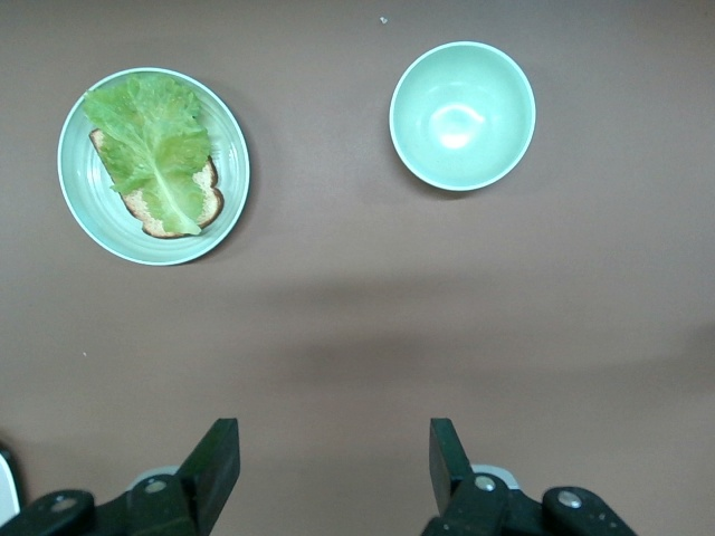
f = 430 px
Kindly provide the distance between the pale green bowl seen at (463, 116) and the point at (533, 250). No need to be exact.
About 16 cm
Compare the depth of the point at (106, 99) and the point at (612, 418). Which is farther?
The point at (612, 418)
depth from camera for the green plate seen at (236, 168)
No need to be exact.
About 46 cm
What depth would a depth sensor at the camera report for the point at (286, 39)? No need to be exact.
About 45 cm
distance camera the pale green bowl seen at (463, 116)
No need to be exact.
About 44 cm
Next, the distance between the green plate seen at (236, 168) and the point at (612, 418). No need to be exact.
About 51 cm
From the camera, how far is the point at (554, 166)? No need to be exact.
About 46 cm
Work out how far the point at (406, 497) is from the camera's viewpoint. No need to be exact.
About 51 cm
